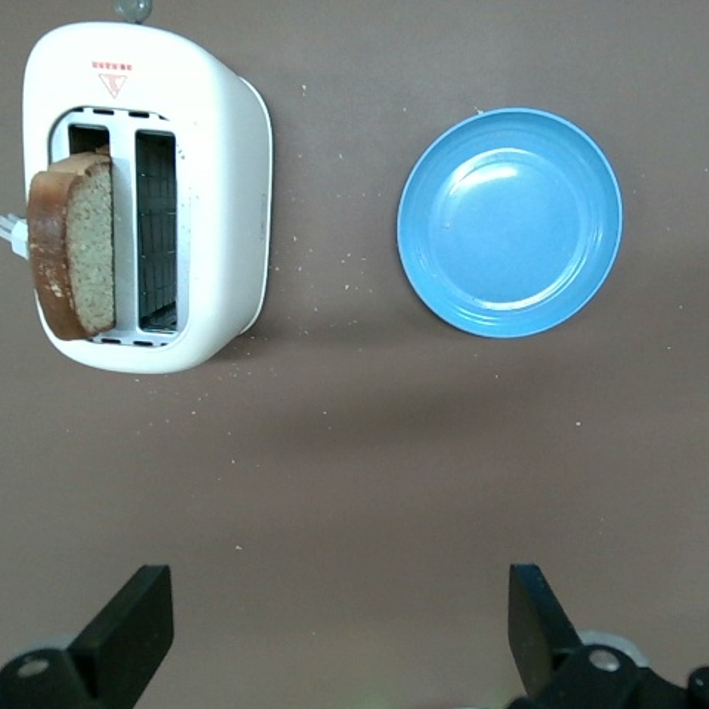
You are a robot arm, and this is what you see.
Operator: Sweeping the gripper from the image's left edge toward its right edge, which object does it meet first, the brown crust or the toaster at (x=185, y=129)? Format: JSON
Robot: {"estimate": "the brown crust"}
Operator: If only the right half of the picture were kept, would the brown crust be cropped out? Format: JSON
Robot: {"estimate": "yes"}
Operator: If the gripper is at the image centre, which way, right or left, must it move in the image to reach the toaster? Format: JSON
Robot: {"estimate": "left"}
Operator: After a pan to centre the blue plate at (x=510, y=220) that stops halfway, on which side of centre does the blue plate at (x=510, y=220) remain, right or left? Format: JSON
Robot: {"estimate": "right"}
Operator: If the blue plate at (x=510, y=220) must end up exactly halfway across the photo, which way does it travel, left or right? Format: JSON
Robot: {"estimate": "left"}
